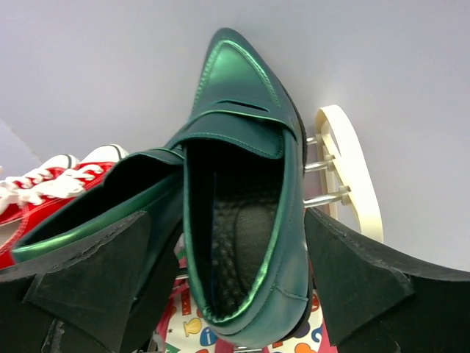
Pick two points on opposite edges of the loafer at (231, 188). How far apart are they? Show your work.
Real span ~ 8.1 cm
Edges: (184, 195), (302, 179)
Span in pixels = sqrt((302 - 184)**2 + (195 - 179)**2) = 119 px
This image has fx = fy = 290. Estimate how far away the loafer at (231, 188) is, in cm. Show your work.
Distance = focal length * real span / span in pixels = 290 * 8.1 / 119 = 19.7 cm
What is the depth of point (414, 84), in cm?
30.0
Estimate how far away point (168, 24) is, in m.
0.344
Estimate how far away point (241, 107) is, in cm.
22.9
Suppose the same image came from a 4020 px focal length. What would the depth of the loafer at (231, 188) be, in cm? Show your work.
Distance = focal length * real span / span in pixels = 4020 * 8.1 / 119 = 273.6 cm
